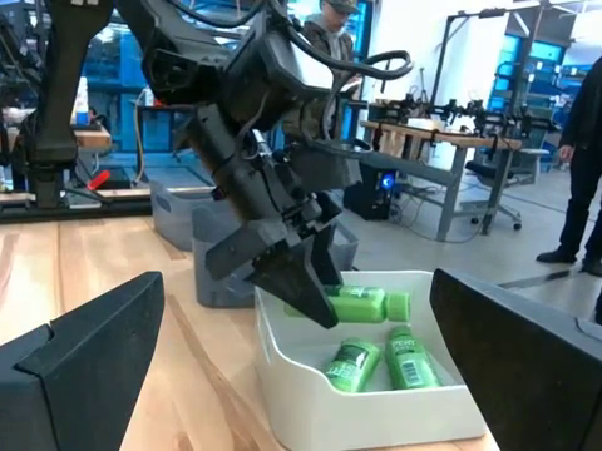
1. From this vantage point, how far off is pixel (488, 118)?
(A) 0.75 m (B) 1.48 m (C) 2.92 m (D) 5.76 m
C
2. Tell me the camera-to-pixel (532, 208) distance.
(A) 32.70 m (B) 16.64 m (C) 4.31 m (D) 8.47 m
C
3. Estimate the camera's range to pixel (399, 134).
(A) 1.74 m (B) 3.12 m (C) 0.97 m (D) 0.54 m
B
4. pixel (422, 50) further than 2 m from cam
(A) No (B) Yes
B
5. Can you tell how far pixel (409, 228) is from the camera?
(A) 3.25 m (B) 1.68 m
A
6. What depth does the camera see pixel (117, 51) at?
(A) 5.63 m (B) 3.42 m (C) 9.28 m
B
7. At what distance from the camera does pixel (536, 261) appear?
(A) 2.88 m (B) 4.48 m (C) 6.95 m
A
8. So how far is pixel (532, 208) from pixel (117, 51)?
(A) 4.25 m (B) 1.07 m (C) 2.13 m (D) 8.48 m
A
